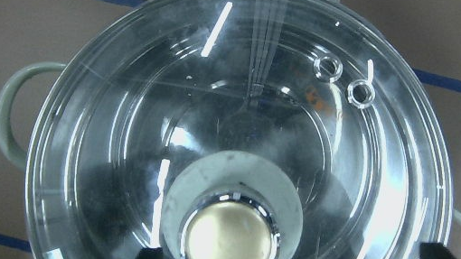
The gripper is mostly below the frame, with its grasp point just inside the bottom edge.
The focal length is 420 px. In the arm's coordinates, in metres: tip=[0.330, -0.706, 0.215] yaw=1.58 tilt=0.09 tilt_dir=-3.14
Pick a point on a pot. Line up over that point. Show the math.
Pot: at (262, 197)
Going straight down, the gripper lands at: (284, 229)
Offset right in the image ≈ -0.010 m
Offset up in the image ≈ 0.016 m
Image right, in the arm's axes = (cos(yaw), sin(yaw)) = (cos(1.58), sin(1.58)) = (-0.009, 1.000)
Image up, in the arm's axes = (-sin(yaw), cos(yaw)) = (-1.000, -0.009)
Move = offset right · image right + offset up · image up = -0.010 · (-0.009, 1.000) + 0.016 · (-1.000, -0.009) = (-0.016, -0.010) m
Target = tip + move = (0.330, -0.706) + (-0.016, -0.010) = (0.314, -0.716) m
Distance to move = √((-0.016)² + (-0.010)²) = 0.019 m
Lined up before moving (within 0.02 m)? 0.019 < 0.02, so yes
